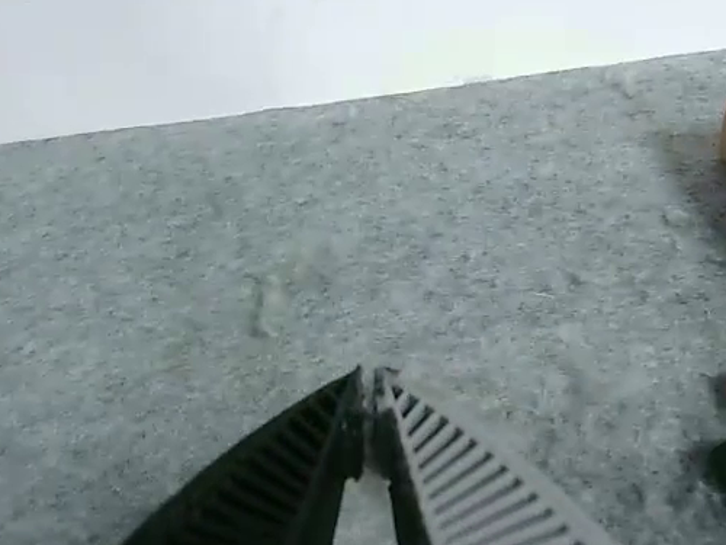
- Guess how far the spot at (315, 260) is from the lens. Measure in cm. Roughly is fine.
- Approximately 34cm
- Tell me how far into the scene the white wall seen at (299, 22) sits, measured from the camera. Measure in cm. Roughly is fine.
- Approximately 43cm
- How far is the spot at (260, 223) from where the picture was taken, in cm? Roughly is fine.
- Approximately 37cm
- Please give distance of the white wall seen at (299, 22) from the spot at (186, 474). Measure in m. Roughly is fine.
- Approximately 0.30m
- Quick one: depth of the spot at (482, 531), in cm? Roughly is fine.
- Approximately 8cm
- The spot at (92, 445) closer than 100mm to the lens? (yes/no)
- No
